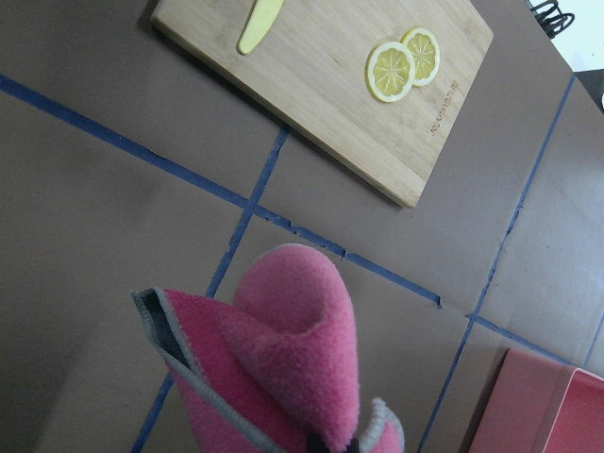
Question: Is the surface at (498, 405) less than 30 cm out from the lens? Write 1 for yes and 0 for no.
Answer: 0

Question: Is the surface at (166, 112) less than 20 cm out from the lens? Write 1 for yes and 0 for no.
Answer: 0

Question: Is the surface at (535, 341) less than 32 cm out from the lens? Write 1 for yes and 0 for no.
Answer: 0

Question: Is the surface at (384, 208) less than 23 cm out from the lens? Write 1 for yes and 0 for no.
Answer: 0

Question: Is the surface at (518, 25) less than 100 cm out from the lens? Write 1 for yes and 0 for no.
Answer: 1

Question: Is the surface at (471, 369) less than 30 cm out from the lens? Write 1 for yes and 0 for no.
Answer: 0

